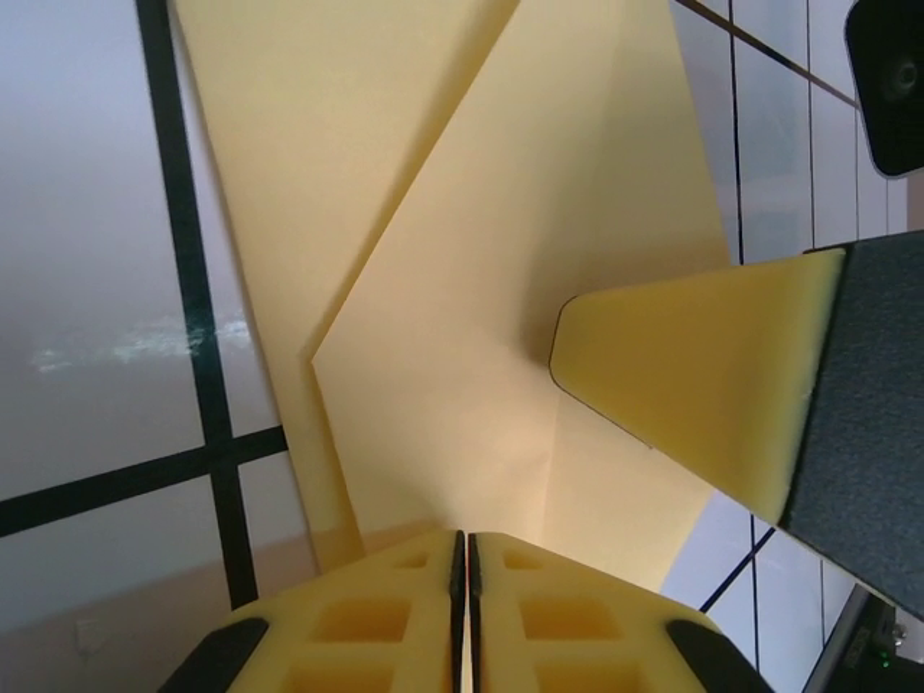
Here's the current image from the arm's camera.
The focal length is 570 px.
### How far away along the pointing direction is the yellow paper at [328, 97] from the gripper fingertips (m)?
0.029

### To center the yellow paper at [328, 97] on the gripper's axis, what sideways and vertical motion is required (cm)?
left 2.2, up 6.8

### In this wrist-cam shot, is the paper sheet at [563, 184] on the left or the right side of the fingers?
right

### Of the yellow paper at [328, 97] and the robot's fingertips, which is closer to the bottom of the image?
the robot's fingertips

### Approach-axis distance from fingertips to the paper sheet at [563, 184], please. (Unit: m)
0.056

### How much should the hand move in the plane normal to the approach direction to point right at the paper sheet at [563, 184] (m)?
right 0.021, up 0.050

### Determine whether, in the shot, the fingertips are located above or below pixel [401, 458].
below

